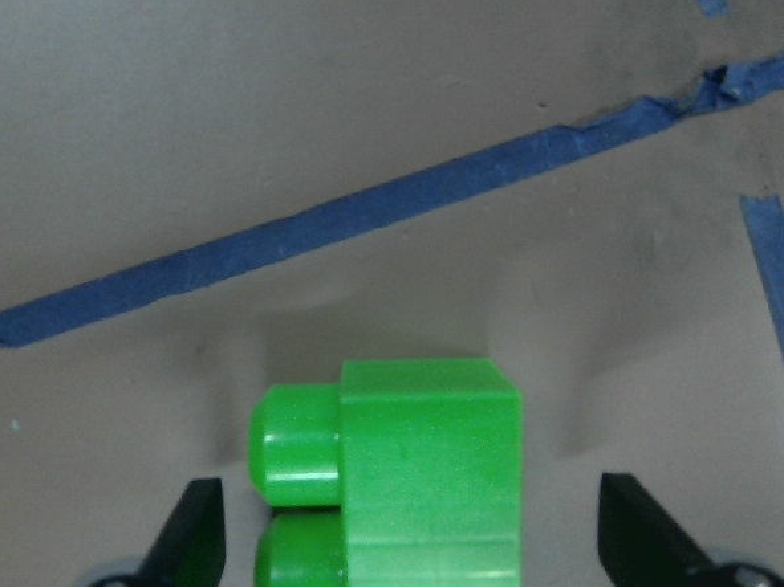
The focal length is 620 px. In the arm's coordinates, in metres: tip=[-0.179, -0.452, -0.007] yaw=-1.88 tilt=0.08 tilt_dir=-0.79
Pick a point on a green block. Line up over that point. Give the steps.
Green block: at (407, 447)
Where the gripper would land: (407, 490)
Error right in the picture ~ -0.003 m
Error up in the picture ~ 0.023 m
Picture right, in the arm's axes = (cos(yaw), sin(yaw)) = (cos(-1.88), sin(-1.88)) = (-0.304, -0.953)
Picture up, in the arm's axes = (-sin(yaw), cos(yaw)) = (0.953, -0.304)
Move = error right * picture right + error up * picture up = -0.003 * (-0.304, -0.953) + 0.023 * (0.953, -0.304) = (0.023, -0.004) m
Goal = tip + move = (-0.179, -0.452) + (0.023, -0.004) = (-0.156, -0.456) m
Distance to move = sqrt(0.023**2 + (-0.004)**2) = 0.023 m
Lined up already (within 0.02 m)? 0.023 >= 0.02, so no
